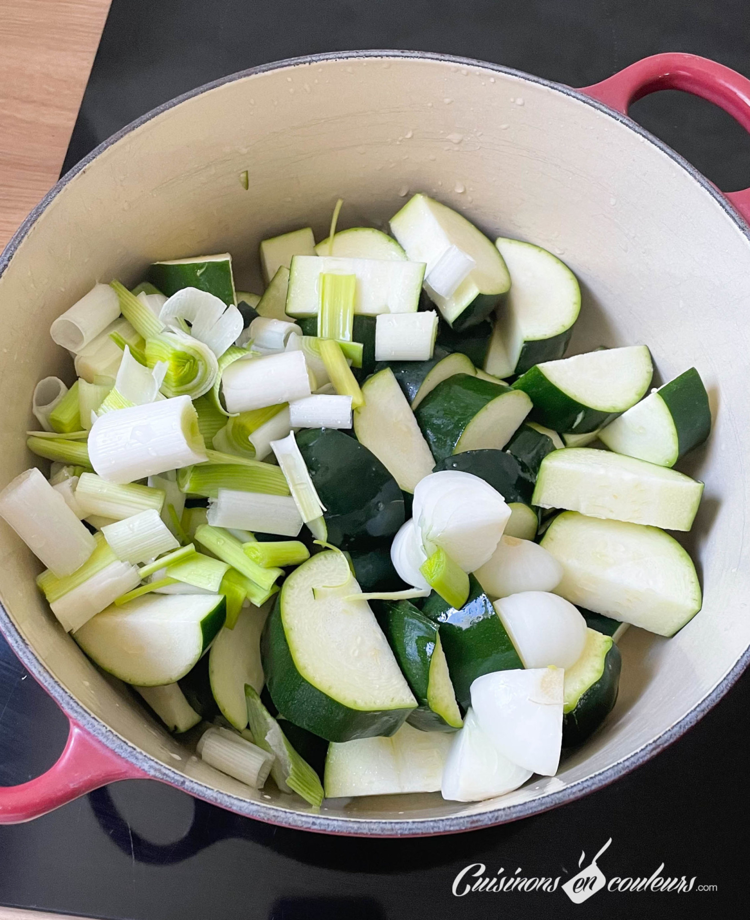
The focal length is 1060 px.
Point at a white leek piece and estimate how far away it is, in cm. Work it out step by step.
Location: (145, 440)
Opposite edges: (88, 454), (197, 427)
Span in the image = √((197 - 88)² + (454 - 427)²) = 112 px
Physical span ≈ 4.0 cm
Distance = focal length × physical span / span in the image = 1060 × 4.0 / 112 = 37.9 cm
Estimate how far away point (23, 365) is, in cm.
40.1
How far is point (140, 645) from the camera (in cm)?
38.0
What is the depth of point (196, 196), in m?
0.440
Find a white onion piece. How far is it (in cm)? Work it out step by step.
Location: (522, 715)
Opposite edges: (500, 671), (553, 776)
Span in the image = √((553 - 500)² + (776 - 671)²) = 118 px
Physical span ≈ 4.0 cm
Distance = focal length × physical span / span in the image = 1060 × 4.0 / 118 = 35.9 cm
